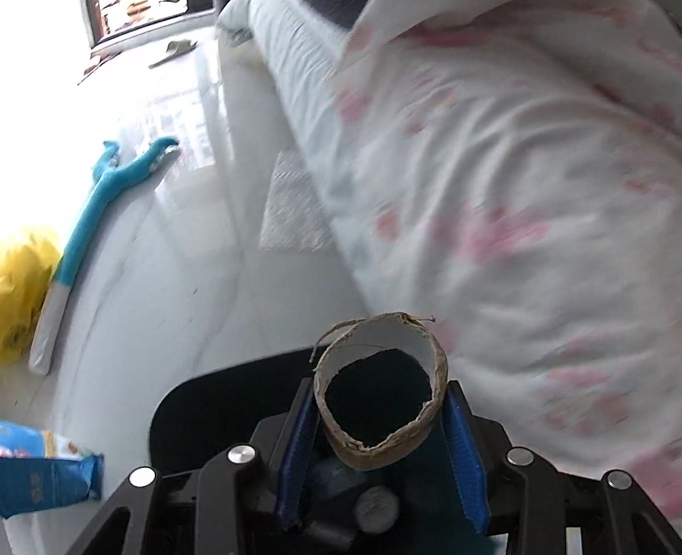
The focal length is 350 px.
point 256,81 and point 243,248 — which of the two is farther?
point 256,81

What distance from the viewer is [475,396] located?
0.676 ft

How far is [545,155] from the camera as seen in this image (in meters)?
0.16

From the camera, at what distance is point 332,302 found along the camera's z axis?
1.934 feet

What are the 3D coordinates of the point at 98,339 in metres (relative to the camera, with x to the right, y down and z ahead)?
(-0.453, 0.103, 0.528)

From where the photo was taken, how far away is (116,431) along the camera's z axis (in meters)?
0.45

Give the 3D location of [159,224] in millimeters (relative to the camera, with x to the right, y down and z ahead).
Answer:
(-387, -115, 668)

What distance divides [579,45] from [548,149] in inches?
6.64

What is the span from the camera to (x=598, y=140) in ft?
0.51

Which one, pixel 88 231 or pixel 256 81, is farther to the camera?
pixel 256 81

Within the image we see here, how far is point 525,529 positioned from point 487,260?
0.16m

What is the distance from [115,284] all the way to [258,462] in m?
0.67

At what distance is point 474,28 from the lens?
231 millimetres

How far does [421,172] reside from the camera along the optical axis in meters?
0.23

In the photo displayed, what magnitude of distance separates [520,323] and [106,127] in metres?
1.25

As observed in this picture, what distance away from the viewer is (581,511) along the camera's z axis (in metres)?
0.05

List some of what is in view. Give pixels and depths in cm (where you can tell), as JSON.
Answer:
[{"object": "teal toy grabber", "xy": [85, 227], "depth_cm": 62.1}, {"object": "bed", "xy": [553, 208], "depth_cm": 15.3}, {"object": "black trash bin", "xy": [200, 413], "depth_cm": 23.1}, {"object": "blue snack packet", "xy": [12, 470]}, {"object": "yellow plastic bag", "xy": [1, 293]}, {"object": "cardboard tube", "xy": [382, 379]}]

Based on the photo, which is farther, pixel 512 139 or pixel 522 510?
pixel 512 139
